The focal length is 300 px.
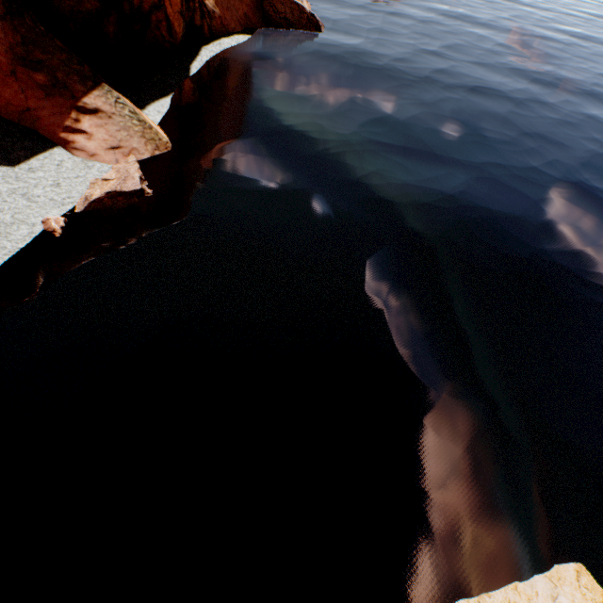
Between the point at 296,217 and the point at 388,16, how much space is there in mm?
36778

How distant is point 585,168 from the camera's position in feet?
57.6

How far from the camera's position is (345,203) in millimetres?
12383

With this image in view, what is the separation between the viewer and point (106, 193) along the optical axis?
10.2 m

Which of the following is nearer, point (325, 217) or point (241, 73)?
point (325, 217)

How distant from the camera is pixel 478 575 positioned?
5977 millimetres

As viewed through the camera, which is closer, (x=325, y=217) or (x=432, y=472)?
(x=432, y=472)

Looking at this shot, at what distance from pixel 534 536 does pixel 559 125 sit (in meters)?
26.0

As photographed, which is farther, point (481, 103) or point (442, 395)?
point (481, 103)

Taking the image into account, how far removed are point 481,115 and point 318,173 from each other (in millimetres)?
14738

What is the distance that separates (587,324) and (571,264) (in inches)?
121

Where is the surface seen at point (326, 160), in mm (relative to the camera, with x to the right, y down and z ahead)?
(1169, -6595, 14117)

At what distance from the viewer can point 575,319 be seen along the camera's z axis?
10.4m

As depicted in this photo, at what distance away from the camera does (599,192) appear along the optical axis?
1603 centimetres

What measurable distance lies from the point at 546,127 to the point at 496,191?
11.3 m

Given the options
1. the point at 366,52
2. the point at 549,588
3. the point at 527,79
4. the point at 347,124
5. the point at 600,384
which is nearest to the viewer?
the point at 549,588

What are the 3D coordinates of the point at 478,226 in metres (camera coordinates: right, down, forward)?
(7.42, -3.15, 12.67)

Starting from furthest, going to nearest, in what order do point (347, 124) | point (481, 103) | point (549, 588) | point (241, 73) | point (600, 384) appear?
1. point (481, 103)
2. point (241, 73)
3. point (347, 124)
4. point (600, 384)
5. point (549, 588)

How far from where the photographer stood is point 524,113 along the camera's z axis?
2139 centimetres

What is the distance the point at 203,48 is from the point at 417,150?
15524mm

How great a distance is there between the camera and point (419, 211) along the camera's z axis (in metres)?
12.7

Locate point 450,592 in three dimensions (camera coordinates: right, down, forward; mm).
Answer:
(2858, 5562, 5770)

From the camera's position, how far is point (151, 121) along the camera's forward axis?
44.1 ft
